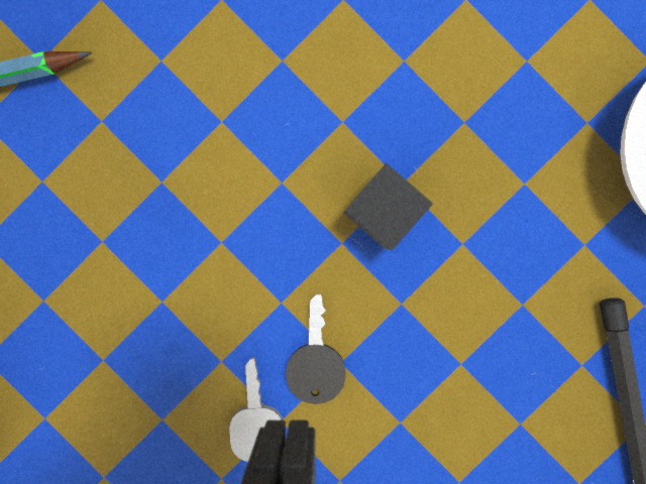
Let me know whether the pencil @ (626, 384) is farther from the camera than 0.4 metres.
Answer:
No
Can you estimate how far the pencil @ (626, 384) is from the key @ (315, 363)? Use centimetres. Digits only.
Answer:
13.9
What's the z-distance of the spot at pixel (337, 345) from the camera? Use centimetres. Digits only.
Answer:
20.2
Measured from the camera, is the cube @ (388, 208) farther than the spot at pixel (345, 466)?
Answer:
No
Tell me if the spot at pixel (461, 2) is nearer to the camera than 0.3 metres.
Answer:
Yes
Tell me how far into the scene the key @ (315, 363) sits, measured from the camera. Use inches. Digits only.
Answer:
7.8
